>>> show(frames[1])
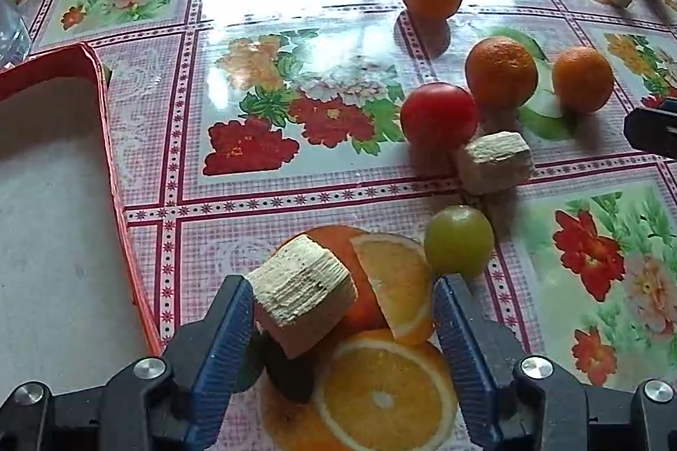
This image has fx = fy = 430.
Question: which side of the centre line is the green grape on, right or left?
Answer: Right

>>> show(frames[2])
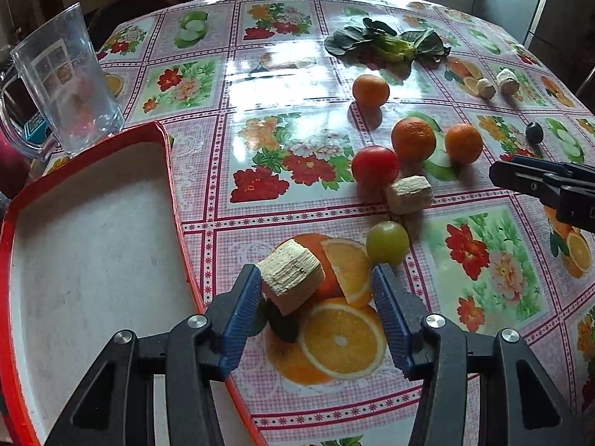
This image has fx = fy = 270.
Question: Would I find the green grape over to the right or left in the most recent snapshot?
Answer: Right

